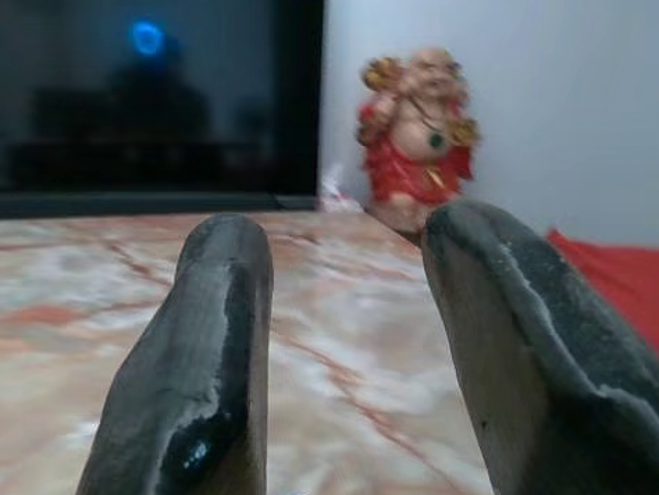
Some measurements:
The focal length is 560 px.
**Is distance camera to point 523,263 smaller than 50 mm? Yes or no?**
No

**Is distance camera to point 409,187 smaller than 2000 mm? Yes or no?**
Yes

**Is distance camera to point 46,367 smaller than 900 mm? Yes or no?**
Yes

